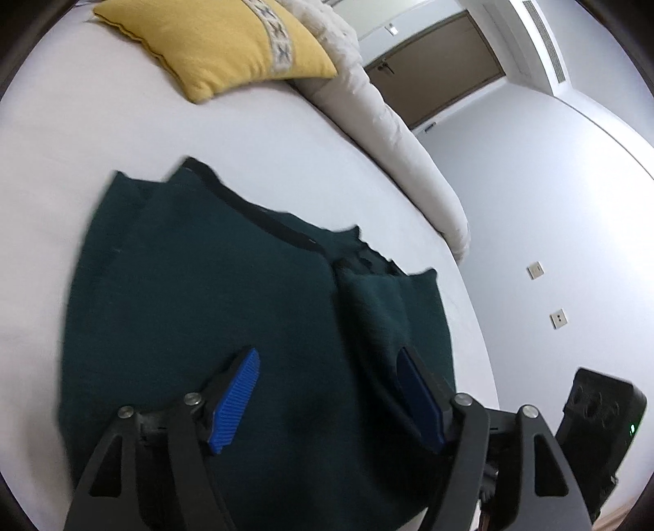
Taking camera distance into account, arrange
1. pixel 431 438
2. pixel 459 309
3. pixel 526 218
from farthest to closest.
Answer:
pixel 526 218
pixel 459 309
pixel 431 438

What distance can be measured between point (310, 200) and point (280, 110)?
0.729 ft

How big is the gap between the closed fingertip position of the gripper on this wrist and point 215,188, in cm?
12.7

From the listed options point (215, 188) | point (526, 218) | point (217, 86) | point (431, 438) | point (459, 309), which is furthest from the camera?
point (526, 218)

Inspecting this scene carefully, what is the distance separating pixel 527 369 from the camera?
951mm

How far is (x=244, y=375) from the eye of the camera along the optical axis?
9.6cm

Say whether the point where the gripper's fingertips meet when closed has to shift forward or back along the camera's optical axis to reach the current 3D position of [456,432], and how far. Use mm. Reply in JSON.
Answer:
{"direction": "back", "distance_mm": 69}

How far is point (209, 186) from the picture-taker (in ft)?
0.492

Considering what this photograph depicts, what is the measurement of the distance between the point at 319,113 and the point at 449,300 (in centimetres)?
53.9

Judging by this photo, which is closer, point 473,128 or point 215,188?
point 215,188

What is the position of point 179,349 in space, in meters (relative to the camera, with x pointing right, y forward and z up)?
(-0.069, 0.099, -0.032)

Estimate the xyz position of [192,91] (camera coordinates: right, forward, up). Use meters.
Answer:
(-0.148, 0.186, 0.209)

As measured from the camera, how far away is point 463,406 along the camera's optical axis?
2.69 inches

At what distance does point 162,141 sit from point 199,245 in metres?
0.113

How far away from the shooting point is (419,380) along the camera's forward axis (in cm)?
8.6

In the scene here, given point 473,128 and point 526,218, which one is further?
point 473,128

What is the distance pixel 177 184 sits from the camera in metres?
0.133

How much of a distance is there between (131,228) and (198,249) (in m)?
0.042

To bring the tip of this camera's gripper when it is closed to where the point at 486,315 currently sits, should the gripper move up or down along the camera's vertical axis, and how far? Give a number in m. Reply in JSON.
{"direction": "down", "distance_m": 0.173}

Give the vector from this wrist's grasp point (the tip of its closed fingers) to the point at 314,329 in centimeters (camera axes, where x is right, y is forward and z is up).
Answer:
(-0.9, 3.3, 0.2)

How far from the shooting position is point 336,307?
184 millimetres

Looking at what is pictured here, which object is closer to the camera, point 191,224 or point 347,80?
point 191,224

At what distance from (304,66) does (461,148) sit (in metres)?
2.110

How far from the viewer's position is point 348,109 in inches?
19.10

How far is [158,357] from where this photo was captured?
9.0cm

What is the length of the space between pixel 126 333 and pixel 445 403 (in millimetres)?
130

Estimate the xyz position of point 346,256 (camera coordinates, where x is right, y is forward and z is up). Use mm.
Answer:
(20, 253, 24)
